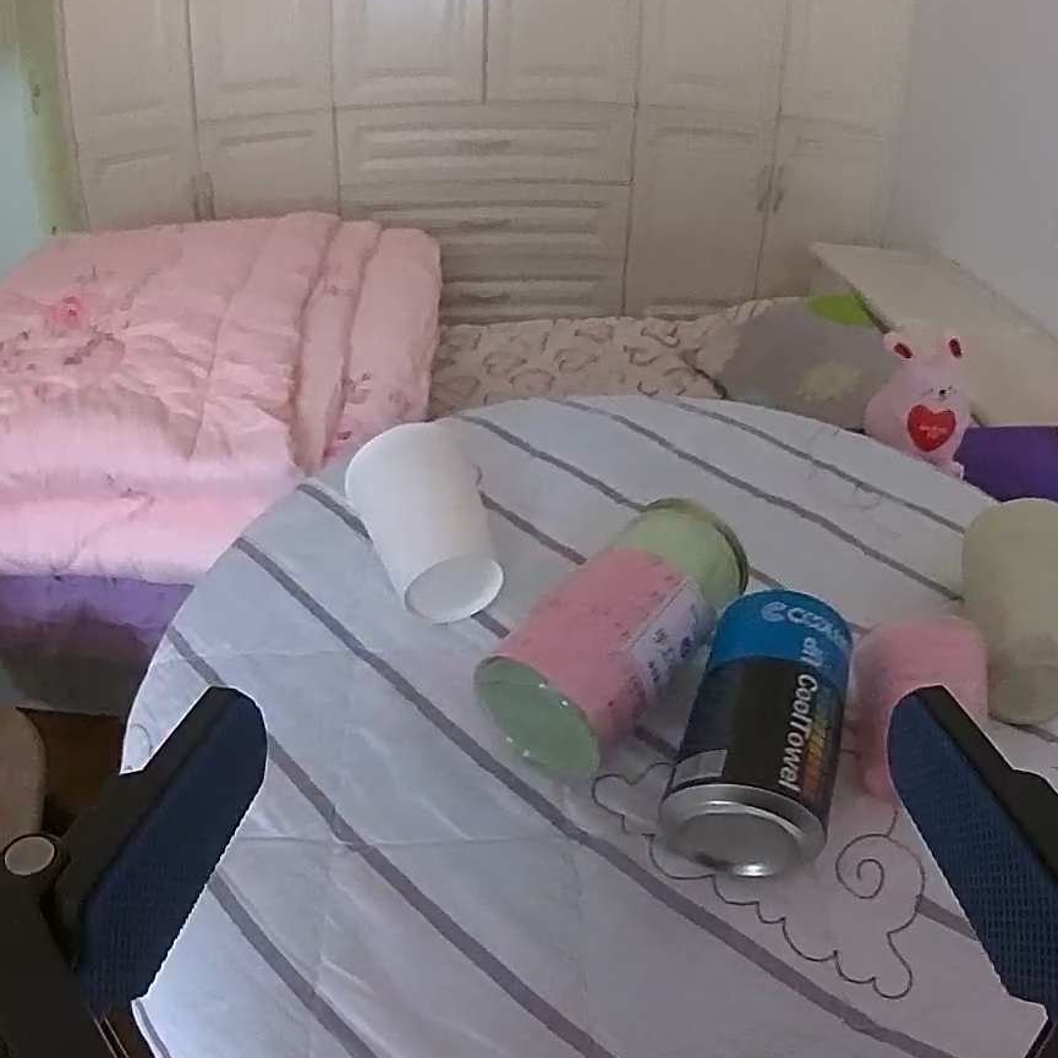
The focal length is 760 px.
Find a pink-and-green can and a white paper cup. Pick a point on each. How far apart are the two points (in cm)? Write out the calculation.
Pink-and-green can: pixel (614, 639), depth: about 29.4 cm
White paper cup: pixel (427, 522), depth: about 35.9 cm
Gap across the image: about 9.6 cm
Depth gap = 35.9 - 29.4 = 6.5 cm
Total distance = sqrt(gap across the image^2 + depth gap^2) = sqrt(9.6^2 + 6.5^2) = 11.6 cm
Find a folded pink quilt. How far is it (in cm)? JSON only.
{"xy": [125, 406], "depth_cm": 81.5}
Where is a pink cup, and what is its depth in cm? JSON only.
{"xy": [924, 652], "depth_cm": 29.5}
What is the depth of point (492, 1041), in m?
0.205
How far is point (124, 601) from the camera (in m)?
0.845
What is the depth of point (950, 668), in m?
0.288
